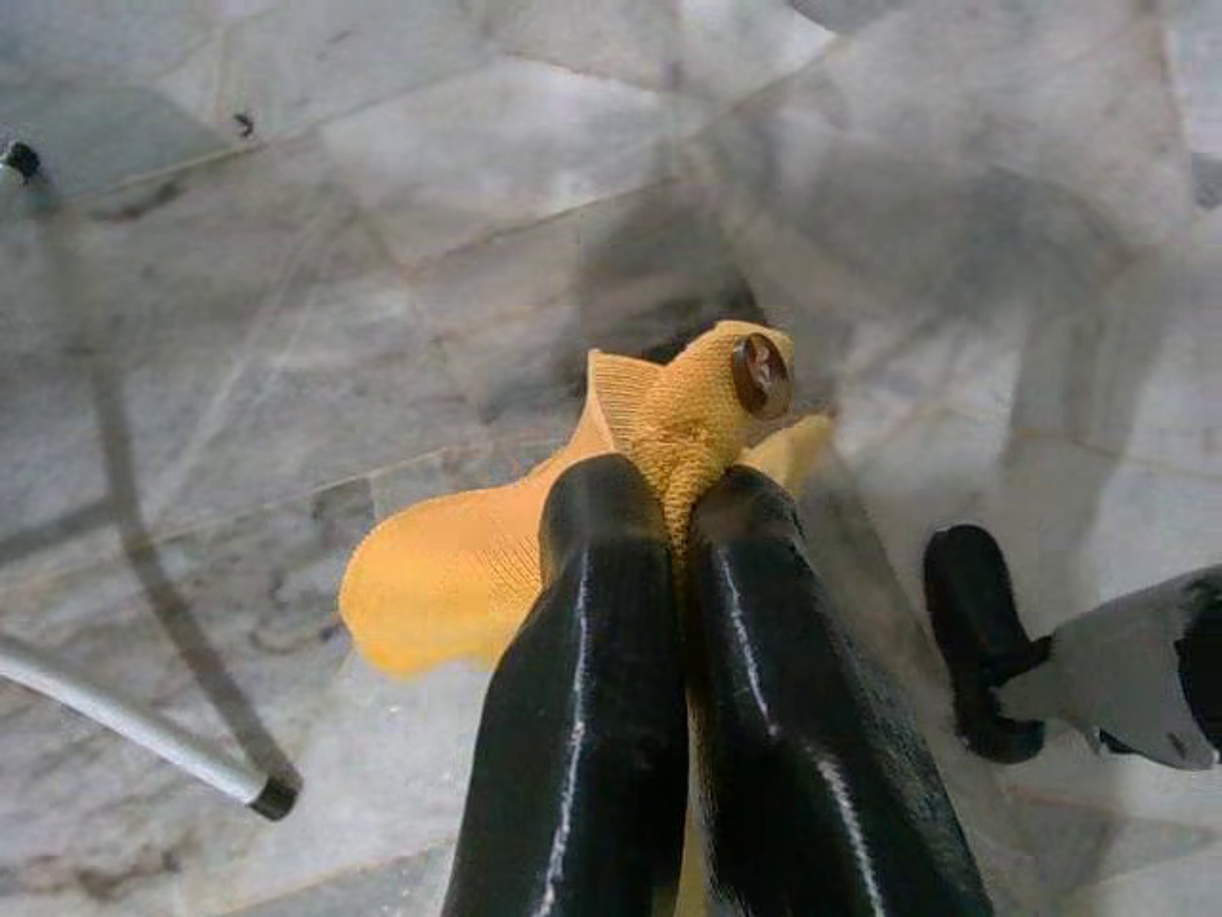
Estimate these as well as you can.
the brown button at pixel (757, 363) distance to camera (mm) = 94
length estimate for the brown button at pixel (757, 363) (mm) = 11
